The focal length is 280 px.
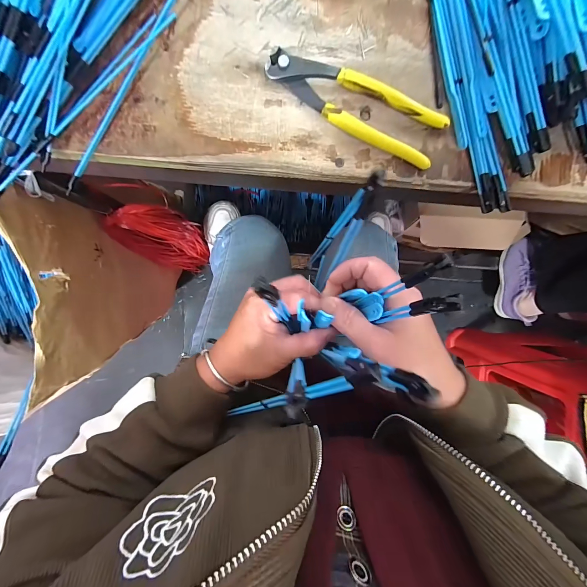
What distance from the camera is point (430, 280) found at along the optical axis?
3.581 ft

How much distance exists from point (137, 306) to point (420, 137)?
55.6cm

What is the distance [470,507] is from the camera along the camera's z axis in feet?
0.463

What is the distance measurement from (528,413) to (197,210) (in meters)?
0.879

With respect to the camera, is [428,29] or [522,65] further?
[428,29]

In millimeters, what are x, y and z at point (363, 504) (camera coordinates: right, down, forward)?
(42, 126, 166)

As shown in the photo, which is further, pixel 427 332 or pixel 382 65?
pixel 382 65

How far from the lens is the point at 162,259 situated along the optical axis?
2.135 feet

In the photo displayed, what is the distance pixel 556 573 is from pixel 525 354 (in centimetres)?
93.8

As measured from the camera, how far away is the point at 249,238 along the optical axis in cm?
41.1

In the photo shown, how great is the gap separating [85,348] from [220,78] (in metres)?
0.393

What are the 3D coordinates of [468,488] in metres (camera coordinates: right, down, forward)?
(0.092, 0.103, 0.146)

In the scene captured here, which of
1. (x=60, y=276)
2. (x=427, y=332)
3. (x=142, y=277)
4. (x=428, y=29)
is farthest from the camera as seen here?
(x=142, y=277)

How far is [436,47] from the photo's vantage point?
25.3cm

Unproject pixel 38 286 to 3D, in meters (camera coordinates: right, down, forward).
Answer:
(-0.277, -0.007, 0.302)

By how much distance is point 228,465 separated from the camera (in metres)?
0.177

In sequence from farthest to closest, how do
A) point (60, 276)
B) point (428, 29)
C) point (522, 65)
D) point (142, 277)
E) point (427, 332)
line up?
1. point (142, 277)
2. point (60, 276)
3. point (428, 29)
4. point (522, 65)
5. point (427, 332)

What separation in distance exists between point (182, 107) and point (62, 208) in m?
0.260

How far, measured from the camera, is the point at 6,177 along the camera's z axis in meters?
0.224

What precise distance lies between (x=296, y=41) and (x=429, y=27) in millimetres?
123

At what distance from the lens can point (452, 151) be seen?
10.05 inches

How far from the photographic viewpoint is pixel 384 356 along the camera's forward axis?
19.6cm
